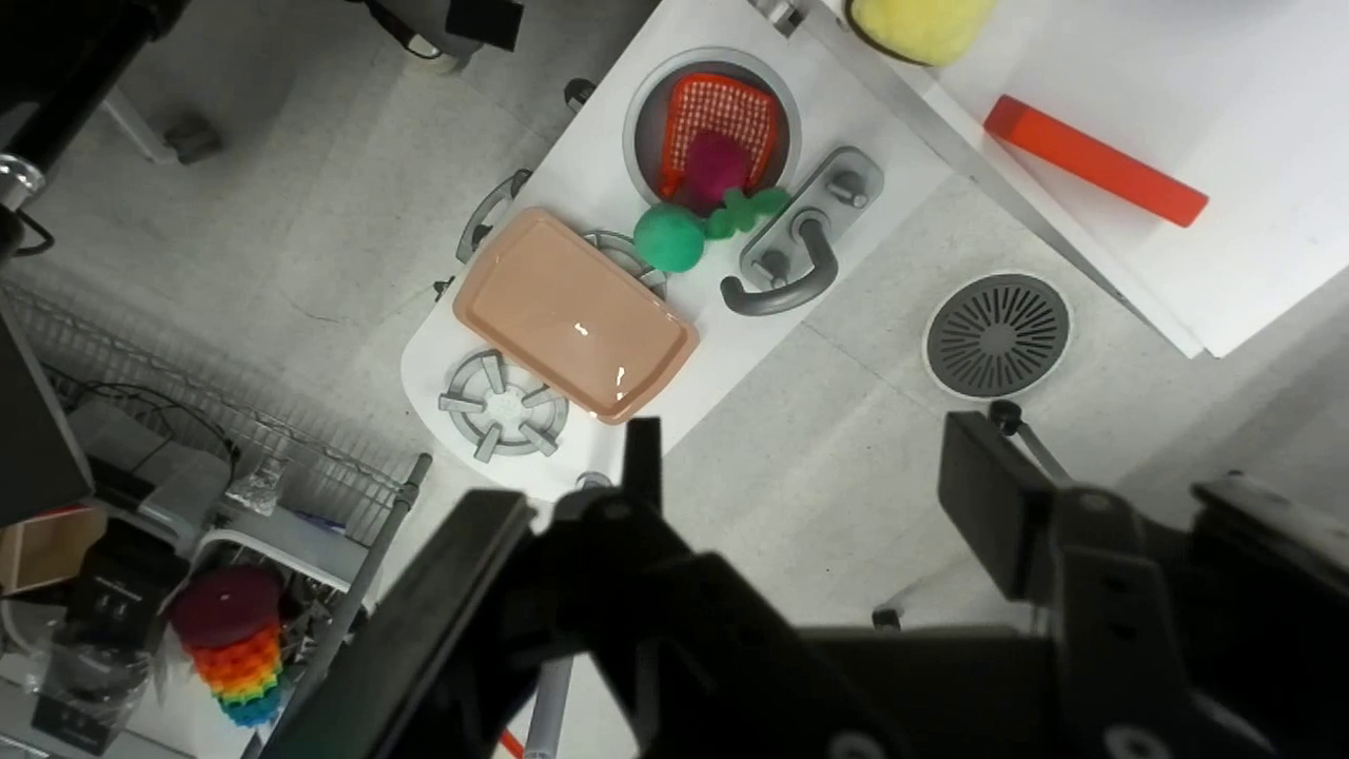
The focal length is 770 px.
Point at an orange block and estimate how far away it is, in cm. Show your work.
Position in the image: (1018, 124)
Endpoints: (991, 110), (1199, 212)
Apparent size = sqrt((1199 - 991)^2 + (212 - 110)^2) = 232 px
Real size ≈ 9.4 cm
Depth = focal length * real size / apparent size = 770 * 9.4 / 232 = 31.2 cm
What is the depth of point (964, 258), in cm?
119.5
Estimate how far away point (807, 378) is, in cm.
132.0
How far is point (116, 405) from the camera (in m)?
1.382
